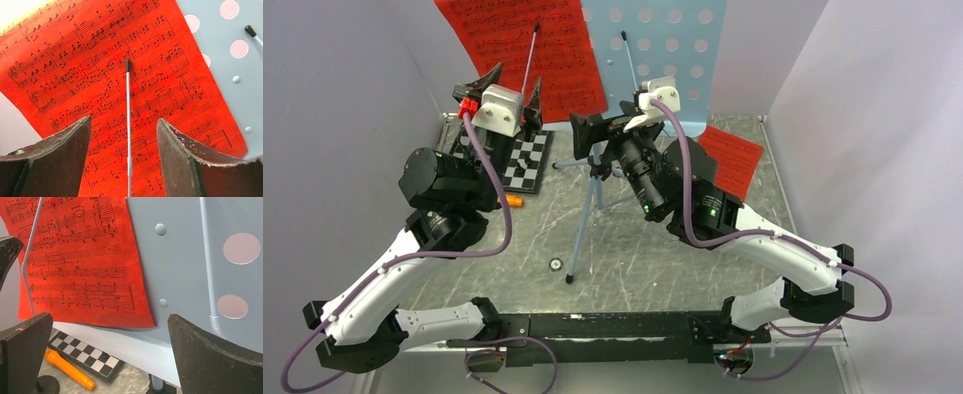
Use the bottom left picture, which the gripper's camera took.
The surface at column 36, row 305 is at a depth of 0.278 metres.
The camera depth at the orange microphone at column 68, row 369 is 0.681 metres.
Between the surface at column 35, row 337 and the surface at column 16, row 250, the one that comes first in depth is the surface at column 35, row 337.
The surface at column 137, row 386 lies at a distance from the orange microphone at column 68, row 369 of about 0.239 metres.
